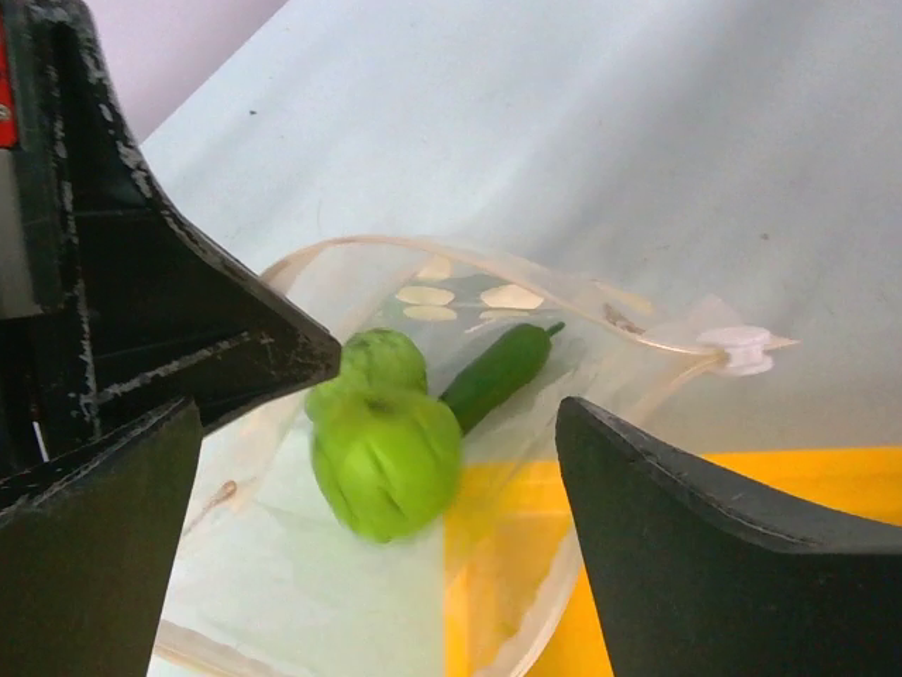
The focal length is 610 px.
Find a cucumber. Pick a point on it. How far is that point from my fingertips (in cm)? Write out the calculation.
Where the fingertips would meet: at (377, 411), depth ≈ 14.9 cm
Cucumber: at (496, 370), depth ≈ 36.8 cm
Forward = object depth - fingertip depth = 36.8 - 14.9 = 21.9 cm
Right of the fingertips ≈ 7.1 cm
Down from the fingertips ≈ 0.0 cm
Total distance = √(forward² + right² + down²) = √(21.9² + 7.1² + 0.0²) = 23.0 cm
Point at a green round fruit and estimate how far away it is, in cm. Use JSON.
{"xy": [386, 452], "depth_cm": 28.0}
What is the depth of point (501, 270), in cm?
41.1
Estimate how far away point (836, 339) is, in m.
0.338
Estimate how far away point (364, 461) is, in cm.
28.2
